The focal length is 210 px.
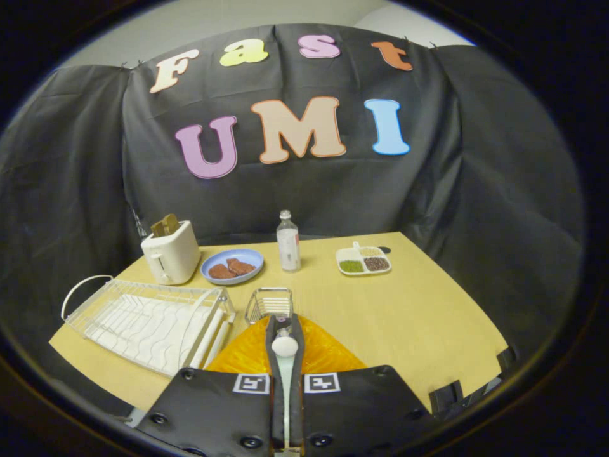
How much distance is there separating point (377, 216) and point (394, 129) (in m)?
0.456

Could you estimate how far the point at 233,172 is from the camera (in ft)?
2.673

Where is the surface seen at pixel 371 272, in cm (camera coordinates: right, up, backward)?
(18.9, -13.9, -54.9)

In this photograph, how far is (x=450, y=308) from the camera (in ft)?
1.203

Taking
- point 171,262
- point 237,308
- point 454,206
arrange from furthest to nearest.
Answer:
point 454,206
point 171,262
point 237,308

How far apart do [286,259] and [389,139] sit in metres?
0.703

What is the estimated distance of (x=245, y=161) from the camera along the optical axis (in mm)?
799

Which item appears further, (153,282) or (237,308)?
(153,282)

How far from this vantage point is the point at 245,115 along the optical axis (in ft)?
2.372

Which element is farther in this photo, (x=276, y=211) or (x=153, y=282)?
(x=276, y=211)

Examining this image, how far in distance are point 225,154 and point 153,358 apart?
85.4 cm

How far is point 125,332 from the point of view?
29.6cm

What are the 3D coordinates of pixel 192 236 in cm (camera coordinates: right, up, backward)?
(-38.7, -2.9, -64.7)

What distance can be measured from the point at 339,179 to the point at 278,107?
0.435m

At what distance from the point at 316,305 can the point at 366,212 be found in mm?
563

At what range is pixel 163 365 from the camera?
239 mm

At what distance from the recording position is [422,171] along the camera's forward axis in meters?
0.797

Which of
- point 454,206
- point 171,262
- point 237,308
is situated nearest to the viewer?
point 237,308

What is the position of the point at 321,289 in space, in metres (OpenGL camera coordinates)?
(0.047, -0.179, -0.510)

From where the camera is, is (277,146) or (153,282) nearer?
(153,282)

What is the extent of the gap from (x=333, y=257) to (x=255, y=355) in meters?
0.594

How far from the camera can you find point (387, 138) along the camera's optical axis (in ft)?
2.498

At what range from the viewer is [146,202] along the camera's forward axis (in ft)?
2.762
